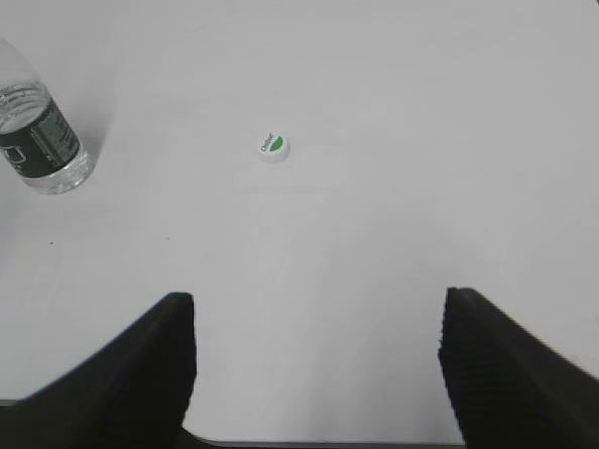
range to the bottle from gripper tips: 38.4 cm
